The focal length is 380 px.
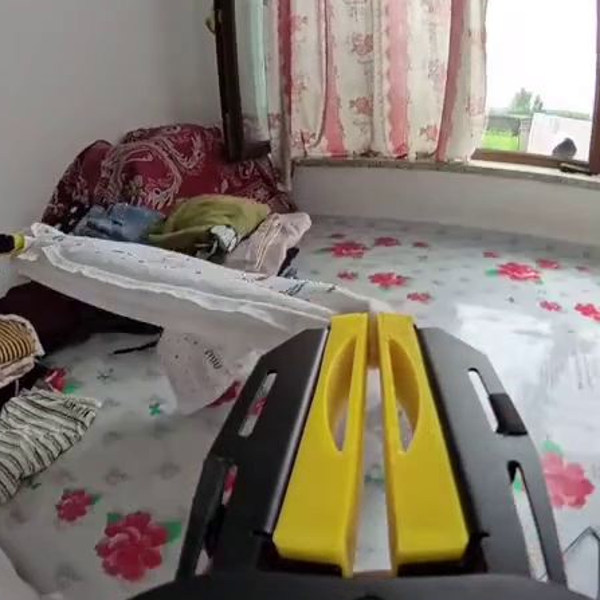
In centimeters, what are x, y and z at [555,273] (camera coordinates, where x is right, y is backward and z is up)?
(129.5, -164.5, 15.9)

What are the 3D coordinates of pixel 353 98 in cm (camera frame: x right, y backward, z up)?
(31.0, -222.8, 129.5)

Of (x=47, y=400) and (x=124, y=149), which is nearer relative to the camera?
(x=47, y=400)

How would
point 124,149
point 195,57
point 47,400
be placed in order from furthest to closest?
point 195,57 > point 124,149 > point 47,400

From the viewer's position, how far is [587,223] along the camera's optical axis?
70.81 inches

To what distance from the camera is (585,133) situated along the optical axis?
1831mm

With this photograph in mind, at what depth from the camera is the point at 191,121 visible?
8.332 feet

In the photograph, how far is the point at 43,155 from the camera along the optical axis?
184.1 centimetres

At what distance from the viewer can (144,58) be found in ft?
7.00

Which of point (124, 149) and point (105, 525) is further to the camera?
point (124, 149)

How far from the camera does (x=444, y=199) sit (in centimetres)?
218.8

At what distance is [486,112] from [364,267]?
1.38 meters

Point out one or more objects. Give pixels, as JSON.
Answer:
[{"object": "shirt", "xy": [167, 285]}]

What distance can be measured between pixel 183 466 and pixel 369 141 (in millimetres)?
2209

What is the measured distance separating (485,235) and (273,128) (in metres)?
1.58

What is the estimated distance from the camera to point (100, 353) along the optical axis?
1334 mm

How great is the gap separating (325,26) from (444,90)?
0.86m

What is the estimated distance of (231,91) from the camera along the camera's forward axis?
82.12 inches
